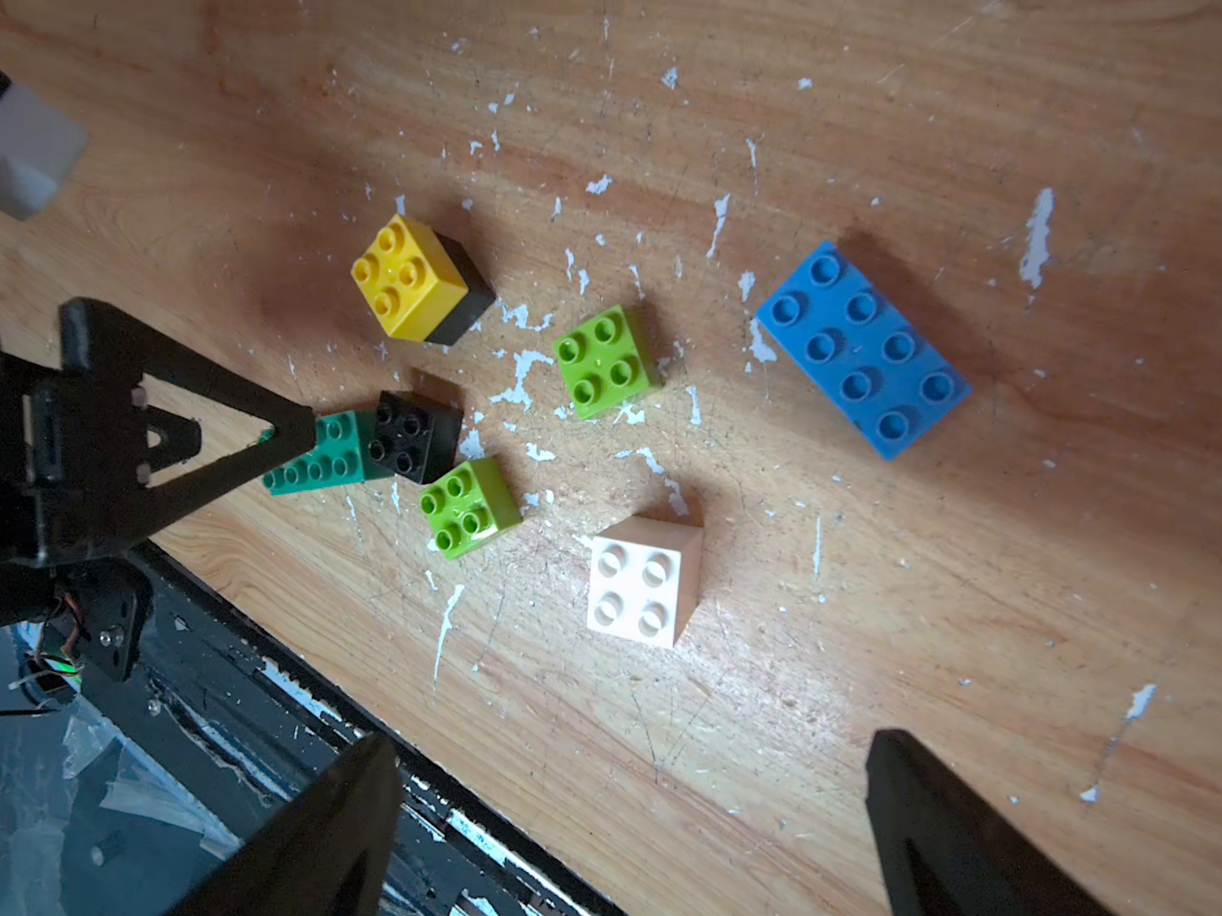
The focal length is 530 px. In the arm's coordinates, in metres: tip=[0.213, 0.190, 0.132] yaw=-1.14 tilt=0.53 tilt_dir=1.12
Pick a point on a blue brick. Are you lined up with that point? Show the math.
Blue brick: pixel (848, 339)
Going straight down, the gripper lands at: (741, 581)
Gap right in the image ~ 0.037 m
Gap up in the image ~ 0.082 m
Image right, in the arm's axes = (cos(yaw), sin(yaw)) = (cos(-1.14), sin(-1.14)) = (0.418, -0.909)
Image up, in the arm's axes = (-sin(yaw), cos(yaw)) = (0.909, 0.418)
Move = gap right * image right + gap up * image up = 0.037 * (0.418, -0.909) + 0.082 * (0.909, 0.418) = (0.090, 0.001) m
Target = tip + move = (0.213, 0.190) + (0.090, 0.001) = (0.303, 0.191) m
Length of the move = sqrt(0.090**2 + 0.001**2) = 0.090 m
Lined up (within 0.02 m)? 0.090 >= 0.02, so no
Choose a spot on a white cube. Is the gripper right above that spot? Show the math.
White cube: pixel (644, 558)
Going straight down, the gripper lands at: (741, 581)
Gap right in the image ~ -0.026 m
Gap up in the image ~ 0.014 m
Image right, in the arm's axes = (cos(yaw), sin(yaw)) = (cos(-1.14), sin(-1.14)) = (0.418, -0.909)
Image up, in the arm's axes = (-sin(yaw), cos(yaw)) = (0.909, 0.418)
Move = gap right * image right + gap up * image up = -0.026 * (0.418, -0.909) + 0.014 * (0.909, 0.418) = (0.002, 0.029) m
Target = tip + move = (0.213, 0.190) + (0.002, 0.029) = (0.215, 0.219) m
Length of the move = sqrt(0.002**2 + 0.029**2) = 0.029 m
Lined up (within 0.02 m)? 0.029 >= 0.02, so no
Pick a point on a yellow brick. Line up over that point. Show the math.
Yellow brick: pixel (408, 280)
Going straight down, the gripper lands at: (741, 581)
Gap right in the image ~ -0.123 m
Gap up in the image ~ 0.108 m
Image right, in the arm's axes = (cos(yaw), sin(yaw)) = (cos(-1.14), sin(-1.14)) = (0.418, -0.909)
Image up, in the arm's axes = (-sin(yaw), cos(yaw)) = (0.909, 0.418)
Move = gap right * image right + gap up * image up = -0.123 * (0.418, -0.909) + 0.108 * (0.909, 0.418) = (0.047, 0.157) m
Target = tip + move = (0.213, 0.190) + (0.047, 0.157) = (0.260, 0.347) m
Length of the move = sqrt(0.047**2 + 0.157**2) = 0.164 m
Lined up to begin with (within 0.02 m)? 0.164 >= 0.02, so no
